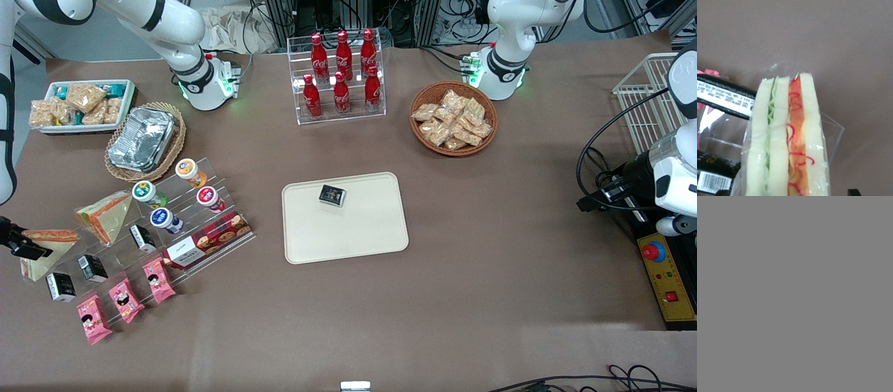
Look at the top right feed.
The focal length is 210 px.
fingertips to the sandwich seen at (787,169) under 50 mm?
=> Yes
